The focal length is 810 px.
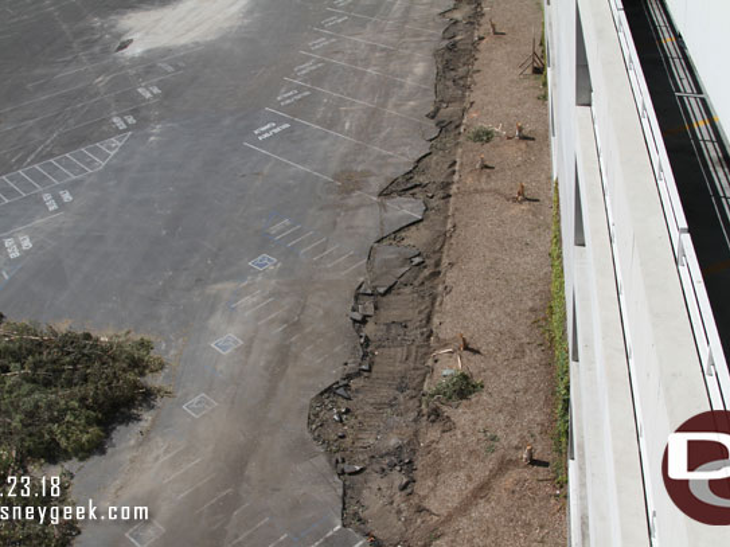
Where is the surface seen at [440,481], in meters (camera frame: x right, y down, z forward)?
(1.70, 4.70, 18.24)

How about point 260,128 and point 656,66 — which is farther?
point 260,128

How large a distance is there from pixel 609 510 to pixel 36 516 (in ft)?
43.2

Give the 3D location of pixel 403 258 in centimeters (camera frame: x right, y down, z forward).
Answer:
(121, -46, 2498)

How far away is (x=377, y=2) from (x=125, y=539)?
3171 cm

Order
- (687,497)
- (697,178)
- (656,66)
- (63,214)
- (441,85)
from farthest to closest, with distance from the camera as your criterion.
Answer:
(441,85) > (63,214) > (656,66) > (697,178) > (687,497)

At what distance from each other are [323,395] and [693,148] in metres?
11.3

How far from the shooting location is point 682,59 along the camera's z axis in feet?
50.7

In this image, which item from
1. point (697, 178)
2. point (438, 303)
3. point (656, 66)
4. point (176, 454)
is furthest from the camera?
point (438, 303)

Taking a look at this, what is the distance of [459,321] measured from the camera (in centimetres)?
2251

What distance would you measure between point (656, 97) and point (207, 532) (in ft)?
41.8

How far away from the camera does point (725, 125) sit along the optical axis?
30.7 ft

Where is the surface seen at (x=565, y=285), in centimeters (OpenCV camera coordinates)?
(507, 31, 2039)

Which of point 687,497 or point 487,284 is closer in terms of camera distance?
point 687,497

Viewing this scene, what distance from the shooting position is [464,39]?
1474 inches

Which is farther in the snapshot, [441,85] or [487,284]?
[441,85]

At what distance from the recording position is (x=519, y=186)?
2726 cm

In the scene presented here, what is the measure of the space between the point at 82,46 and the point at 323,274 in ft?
75.0

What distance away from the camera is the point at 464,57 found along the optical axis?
3609 cm

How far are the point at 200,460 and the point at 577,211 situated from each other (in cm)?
1047

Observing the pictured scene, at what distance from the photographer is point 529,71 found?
3427 cm

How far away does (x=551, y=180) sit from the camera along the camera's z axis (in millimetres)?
27512

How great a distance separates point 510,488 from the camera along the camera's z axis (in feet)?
58.4
